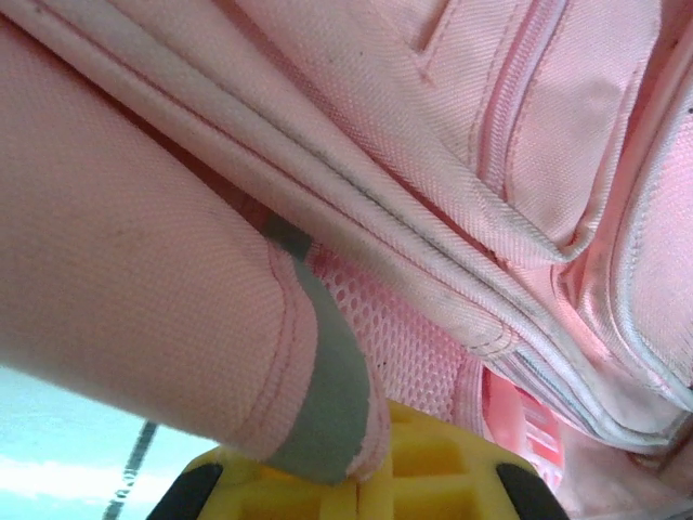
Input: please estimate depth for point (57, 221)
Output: Around 4.6 centimeters.
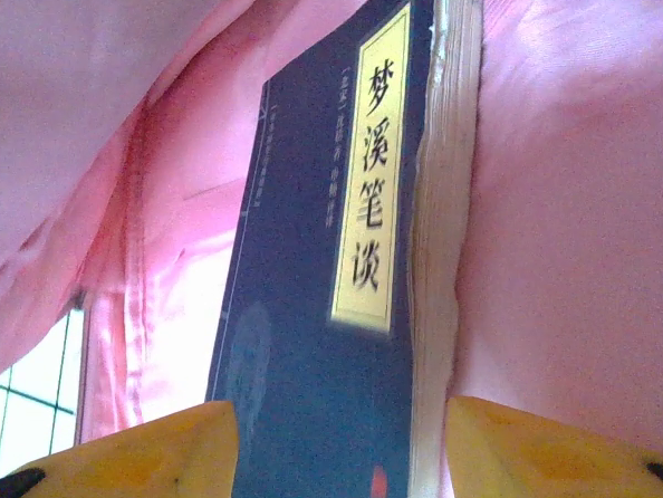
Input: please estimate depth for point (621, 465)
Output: Around 6.2 centimeters.
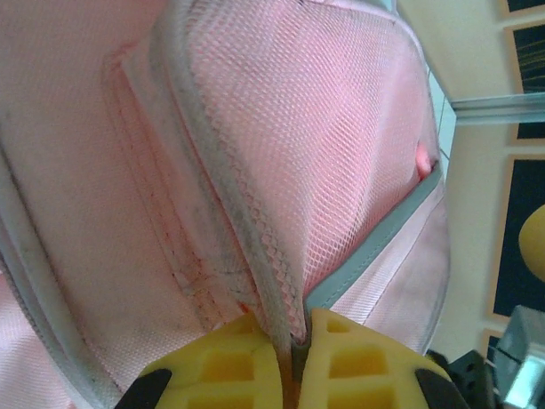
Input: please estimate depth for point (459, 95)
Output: Around 72.5 centimeters.
